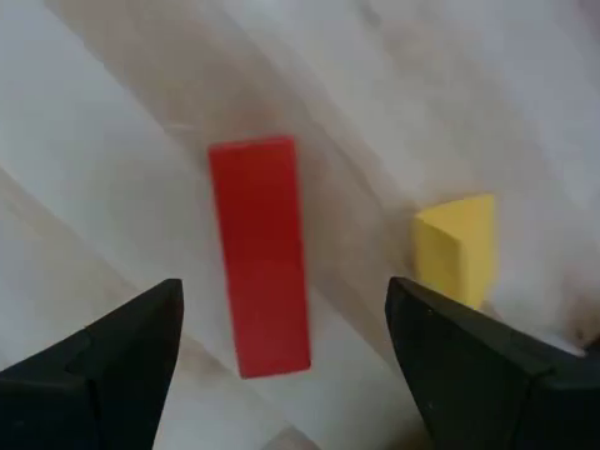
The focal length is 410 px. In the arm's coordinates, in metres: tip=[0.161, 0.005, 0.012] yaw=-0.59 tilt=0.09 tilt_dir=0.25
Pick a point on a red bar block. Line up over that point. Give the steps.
Red bar block: pixel (259, 255)
Spot straight below the gripper: (278, 269)
Error right in the picture ≈ -0.006 m
Error up in the picture ≈ 0.006 m
Picture right, in the arm's axes = (cos(yaw), sin(yaw)) = (cos(-0.59), sin(-0.59)) = (0.831, -0.556)
Picture up, in the arm's axes = (-sin(yaw), cos(yaw)) = (0.556, 0.831)
Move = error right × picture right + error up × picture up = -0.006 × (0.831, -0.556) + 0.006 × (0.556, 0.831) = (-0.002, 0.008) m
Goal = tip + move = (0.161, 0.005) + (-0.002, 0.008) = (0.159, 0.013) m
Distance to move = √((-0.002)² + 0.008²) = 0.008 m
Lined up before the move (within 0.02 m)? 0.008 < 0.02, so yes
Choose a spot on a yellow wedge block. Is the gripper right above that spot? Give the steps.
Yellow wedge block: pixel (459, 245)
Spot straight below the gripper: (278, 269)
Error right in the picture ≈ 0.056 m
Error up in the picture ≈ 0.008 m
Picture right, in the arm's axes = (cos(yaw), sin(yaw)) = (cos(-0.59), sin(-0.59)) = (0.831, -0.556)
Picture up, in the arm's axes = (-sin(yaw), cos(yaw)) = (0.556, 0.831)
Move = error right × picture right + error up × picture up = 0.056 × (0.831, -0.556) + 0.008 × (0.556, 0.831) = (0.051, -0.024) m
Goal = tip + move = (0.161, 0.005) + (0.051, -0.024) = (0.212, -0.019) m
Distance to move = √(0.051² + (-0.024)²) = 0.056 m
Lined up (within 0.02 m)? 0.056 ≥ 0.02, so no
